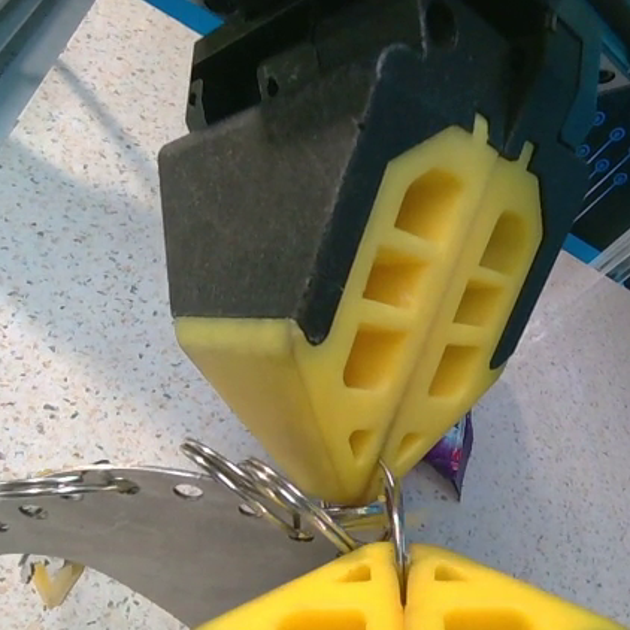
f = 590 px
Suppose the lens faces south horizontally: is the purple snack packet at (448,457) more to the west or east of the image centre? West
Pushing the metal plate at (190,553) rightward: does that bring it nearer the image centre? Yes
